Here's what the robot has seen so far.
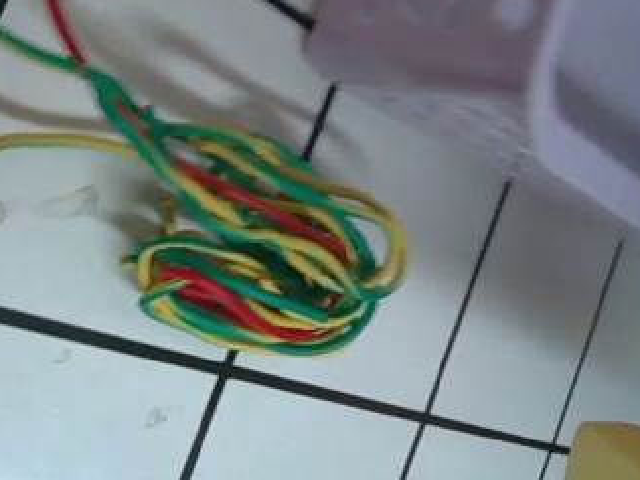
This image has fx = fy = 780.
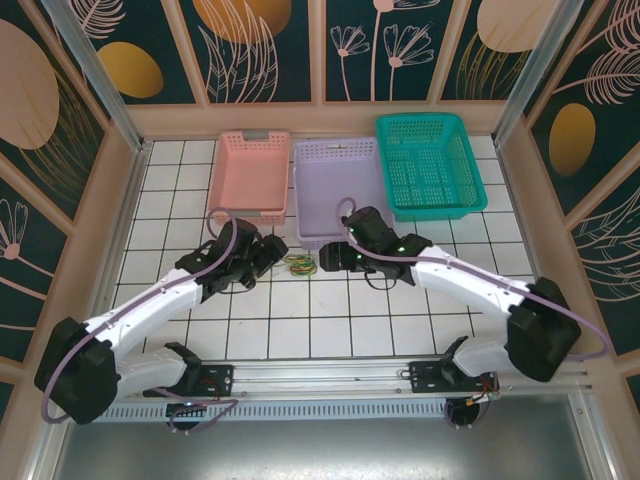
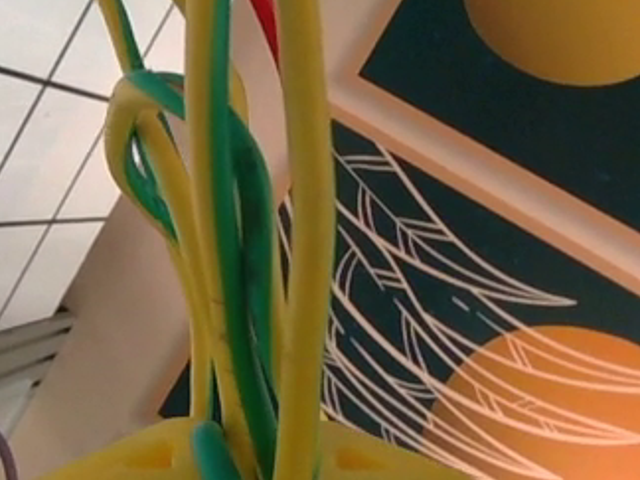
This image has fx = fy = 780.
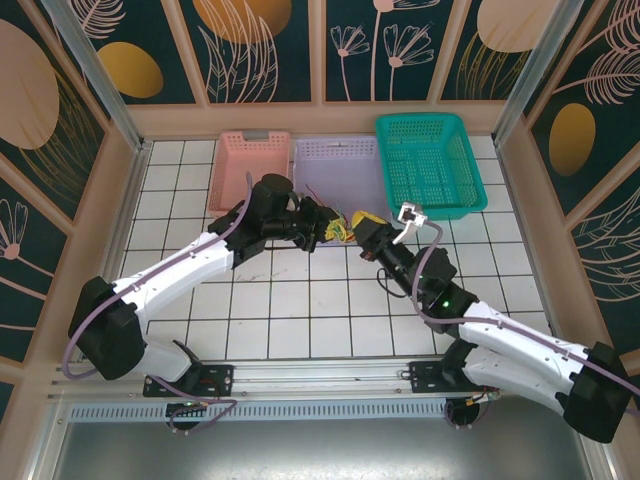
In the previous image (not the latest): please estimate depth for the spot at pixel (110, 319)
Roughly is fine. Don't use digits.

seventy-one centimetres

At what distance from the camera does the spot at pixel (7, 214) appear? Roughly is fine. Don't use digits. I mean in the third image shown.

forty-nine centimetres

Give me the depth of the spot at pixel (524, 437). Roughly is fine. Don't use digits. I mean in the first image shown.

thirty-five centimetres

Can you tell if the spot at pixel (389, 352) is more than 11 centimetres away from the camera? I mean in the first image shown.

yes

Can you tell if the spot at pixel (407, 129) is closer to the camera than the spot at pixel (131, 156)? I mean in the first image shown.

no

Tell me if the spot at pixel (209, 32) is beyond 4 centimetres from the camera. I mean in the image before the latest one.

yes

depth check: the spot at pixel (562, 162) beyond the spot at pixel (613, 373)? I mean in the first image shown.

no

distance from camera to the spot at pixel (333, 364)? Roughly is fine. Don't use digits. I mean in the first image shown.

twenty-six centimetres

